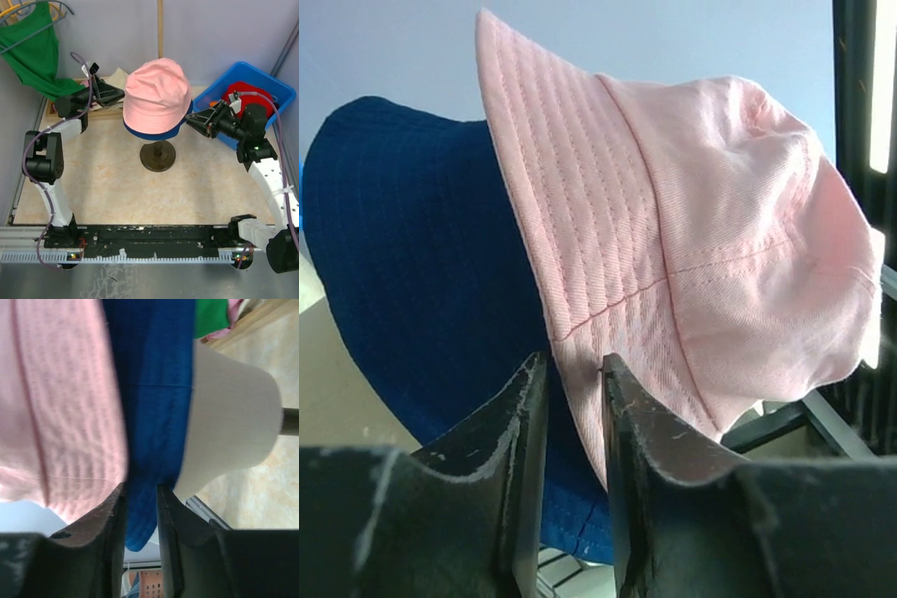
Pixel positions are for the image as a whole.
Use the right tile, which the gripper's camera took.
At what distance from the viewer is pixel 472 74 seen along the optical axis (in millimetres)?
713

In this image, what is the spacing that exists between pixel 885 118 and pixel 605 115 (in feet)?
9.61

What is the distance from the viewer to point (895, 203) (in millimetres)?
2802

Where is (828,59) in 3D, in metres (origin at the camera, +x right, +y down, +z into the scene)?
(0.405, -0.424, 0.873)

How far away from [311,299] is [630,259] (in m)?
0.69

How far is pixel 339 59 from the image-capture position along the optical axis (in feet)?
2.14

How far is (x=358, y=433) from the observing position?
0.689 ft

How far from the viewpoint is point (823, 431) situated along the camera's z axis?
14.144ft

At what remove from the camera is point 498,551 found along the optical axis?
0.204 feet

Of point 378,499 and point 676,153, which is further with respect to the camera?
point 676,153

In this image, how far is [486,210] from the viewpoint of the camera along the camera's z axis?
0.16 m

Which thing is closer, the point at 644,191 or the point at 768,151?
the point at 644,191

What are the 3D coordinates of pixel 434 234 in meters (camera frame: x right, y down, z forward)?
(-0.055, -0.022, 0.161)

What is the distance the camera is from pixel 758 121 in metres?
0.21

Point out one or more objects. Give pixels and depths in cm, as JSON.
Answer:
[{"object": "pink brim", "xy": [590, 251], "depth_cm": 15.2}]

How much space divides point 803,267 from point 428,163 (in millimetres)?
148

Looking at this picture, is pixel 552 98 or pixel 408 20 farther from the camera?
pixel 408 20

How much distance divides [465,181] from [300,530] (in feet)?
0.49
